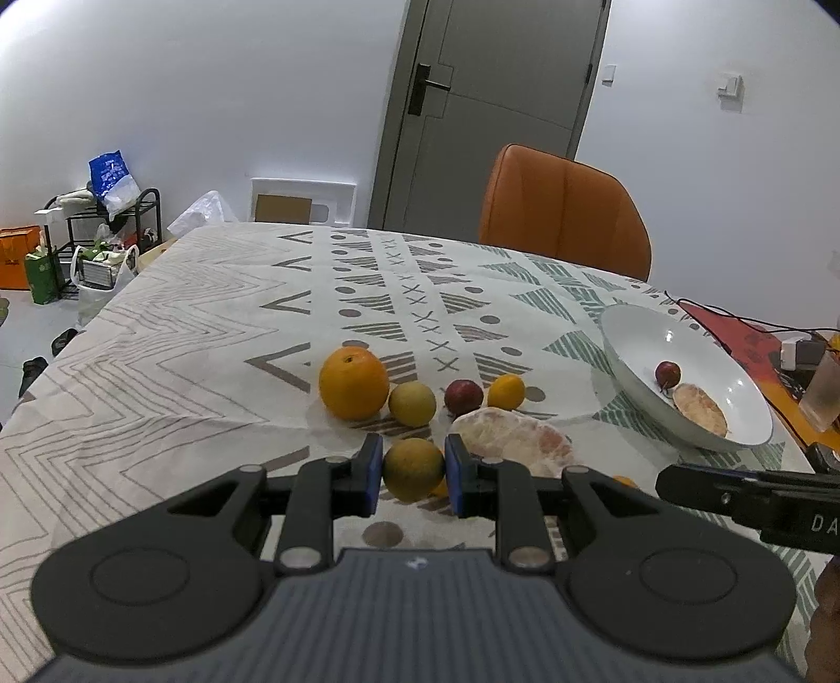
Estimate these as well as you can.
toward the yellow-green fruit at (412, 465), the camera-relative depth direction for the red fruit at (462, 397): closer
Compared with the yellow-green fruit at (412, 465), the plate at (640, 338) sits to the right in the photo.
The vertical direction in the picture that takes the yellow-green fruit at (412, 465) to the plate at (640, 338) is up.
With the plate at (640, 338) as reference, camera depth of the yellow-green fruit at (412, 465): closer.
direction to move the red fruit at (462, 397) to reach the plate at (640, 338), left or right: right
